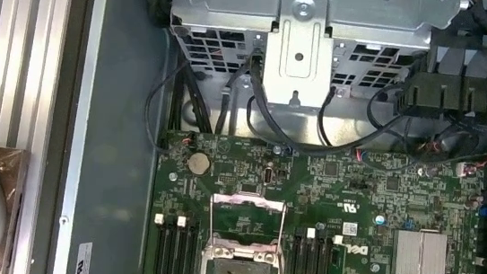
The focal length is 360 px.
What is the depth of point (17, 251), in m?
0.355
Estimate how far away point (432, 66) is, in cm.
25.9
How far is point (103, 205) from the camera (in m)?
0.238
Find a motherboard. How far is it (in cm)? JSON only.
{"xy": [246, 207], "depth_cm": 33.0}
